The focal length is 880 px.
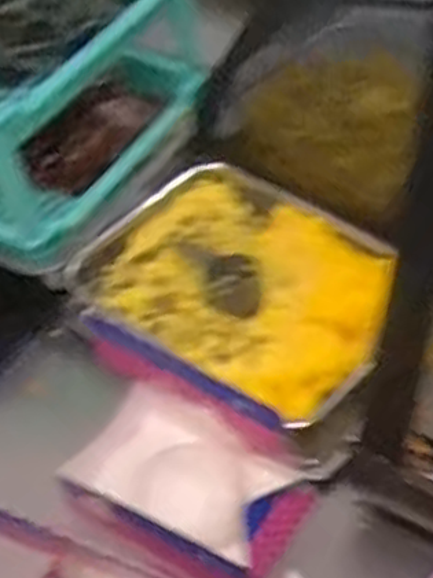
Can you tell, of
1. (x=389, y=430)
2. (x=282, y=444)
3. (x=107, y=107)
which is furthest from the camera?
(x=107, y=107)

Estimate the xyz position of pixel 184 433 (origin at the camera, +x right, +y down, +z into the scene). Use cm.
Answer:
(-2.5, 11.5, 70.2)

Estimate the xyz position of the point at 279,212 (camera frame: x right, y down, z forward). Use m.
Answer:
(0.063, -0.076, 0.884)

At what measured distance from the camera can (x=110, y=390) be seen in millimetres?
892

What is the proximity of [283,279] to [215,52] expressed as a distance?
0.29 metres

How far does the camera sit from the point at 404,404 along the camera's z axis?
55.7cm

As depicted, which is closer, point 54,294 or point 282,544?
point 282,544

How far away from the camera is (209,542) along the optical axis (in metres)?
0.71

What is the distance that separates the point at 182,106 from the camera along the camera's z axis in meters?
1.02

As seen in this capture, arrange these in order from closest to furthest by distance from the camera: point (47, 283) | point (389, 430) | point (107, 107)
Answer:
point (389, 430), point (47, 283), point (107, 107)

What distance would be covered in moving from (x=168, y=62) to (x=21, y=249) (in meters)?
0.26

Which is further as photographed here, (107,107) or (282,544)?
(107,107)

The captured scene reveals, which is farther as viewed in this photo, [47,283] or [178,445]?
[47,283]

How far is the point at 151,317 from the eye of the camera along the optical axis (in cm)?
84.5

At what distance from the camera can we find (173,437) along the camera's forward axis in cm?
70.6

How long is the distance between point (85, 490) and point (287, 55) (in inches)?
22.56

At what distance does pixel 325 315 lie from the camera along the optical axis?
800 mm

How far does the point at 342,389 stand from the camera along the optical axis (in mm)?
720

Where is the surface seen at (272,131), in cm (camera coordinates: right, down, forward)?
(6.6, -18.1, 103.7)

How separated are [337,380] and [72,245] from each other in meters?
0.30

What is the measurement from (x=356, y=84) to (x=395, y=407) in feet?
1.92

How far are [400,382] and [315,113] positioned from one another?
0.56 meters

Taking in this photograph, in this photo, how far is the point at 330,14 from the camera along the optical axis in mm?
1078
